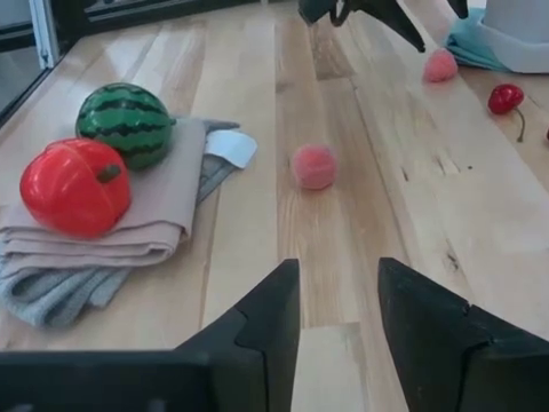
Query: The red tomato @ [76, 182]: how wide? Reply in plain English.
Result: Roughly 0.058 m.
Query: Which of the red tomato @ [76, 182] or the striped green melon @ [124, 119] is the shorter distance from the camera? Reply in plain English.
Result: The red tomato is the nearer one.
